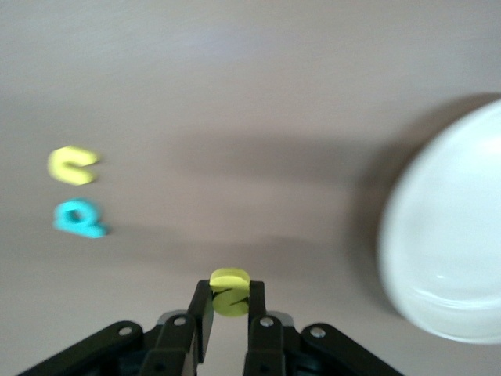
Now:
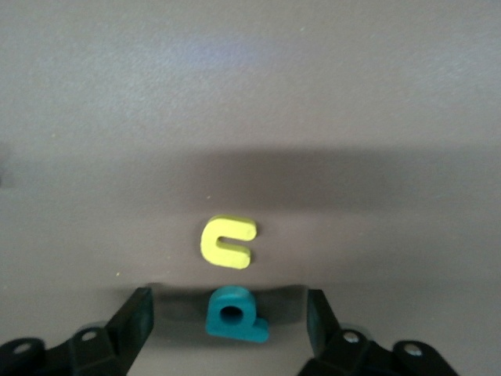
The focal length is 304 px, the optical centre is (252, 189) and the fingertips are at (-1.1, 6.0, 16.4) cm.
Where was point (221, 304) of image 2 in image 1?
[65, 207]
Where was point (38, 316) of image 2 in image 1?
out of view
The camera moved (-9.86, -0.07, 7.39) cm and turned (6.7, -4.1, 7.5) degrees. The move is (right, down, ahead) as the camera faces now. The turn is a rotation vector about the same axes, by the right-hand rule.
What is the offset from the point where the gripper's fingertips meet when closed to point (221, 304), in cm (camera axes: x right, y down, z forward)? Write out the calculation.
Match in image 1: (65, 207)
Lens distortion: small
Without the rotation = (65, 207) rotated by (-6.7, 4.1, -7.5) degrees = (97, 264)
Shift in x = 97 − 221 = -124 px
Pixels from centre = 97 − 252 = -155 px
Depth = (focal length × move right − pixels from centre × move ahead) / shift = (304 × (-9.86) − (-155) × 7.39) / (-124) = (-2997.44 − (-1145.45)) / (-124) = -1851.99 / (-124) = 14.9 cm
Right of the camera = (x − centre x) × depth / focal length = (221 − 252) × 14.9 / 304 = -1.5 cm
Down from the camera = (y − centre y) × depth / focal length = (304 − 189) × 14.9 / 304 = 5.6 cm
From the fingertips = (right, down, depth) − fingertips = (-1.5, 5.6, 14.9) − (-1.1, 6.0, 16.4) = (-0.4, -0.4, -1.5) cm
Is that point where the fingertips would close? yes
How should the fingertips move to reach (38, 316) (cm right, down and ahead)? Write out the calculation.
Match in image 1: out of view, so can't triangulate
Estimated depth ≈ 15.6 cm
Right of the camera = (x − centre x) × depth / focal length = (38 − 252) × 15.6 / 304 = -11.0 cm
Down from the camera = (y − centre y) × depth / focal length = (316 − 189) × 15.6 / 304 = 6.5 cm
From the fingertips = (right, down, depth) − fingertips = (-11.0, 6.5, 15.6) − (-1.1, 6.0, 16.4) = (-9.9, 0.5, -0.8) cm
Is that point where the fingertips would close? no
